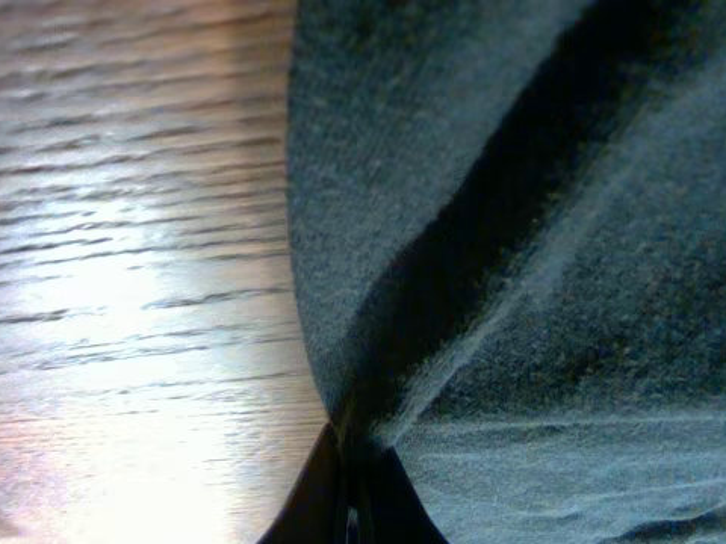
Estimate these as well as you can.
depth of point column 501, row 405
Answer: 88 mm.
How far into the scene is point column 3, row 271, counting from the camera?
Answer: 62 mm.
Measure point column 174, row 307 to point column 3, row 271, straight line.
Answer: 21 mm.
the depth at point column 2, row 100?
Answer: 46 mm.
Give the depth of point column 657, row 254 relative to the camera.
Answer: 66 mm.
